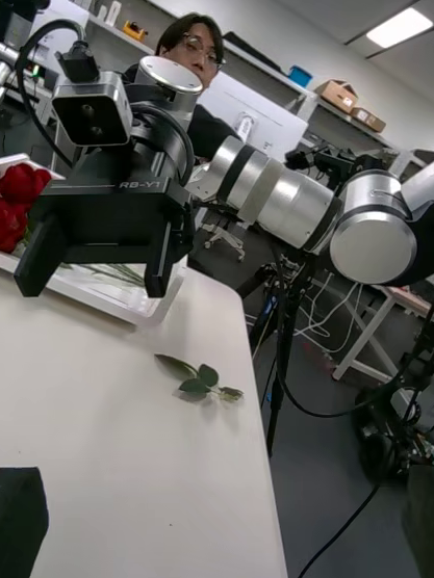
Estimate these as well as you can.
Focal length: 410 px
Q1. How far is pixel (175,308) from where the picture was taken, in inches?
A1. 32.2 in

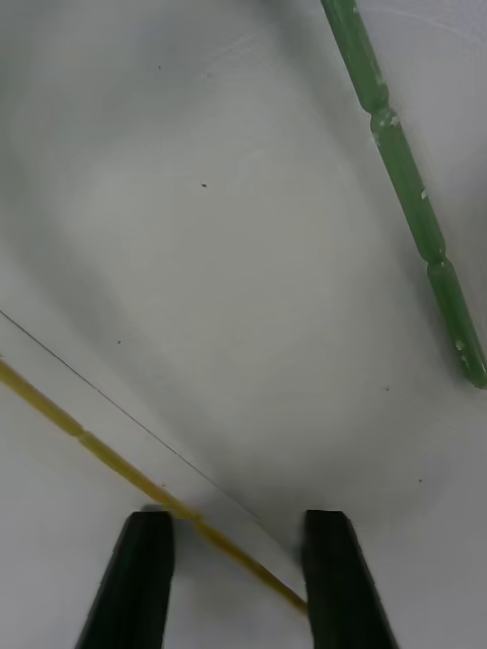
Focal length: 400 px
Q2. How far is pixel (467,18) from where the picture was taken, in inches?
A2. 3.1 in

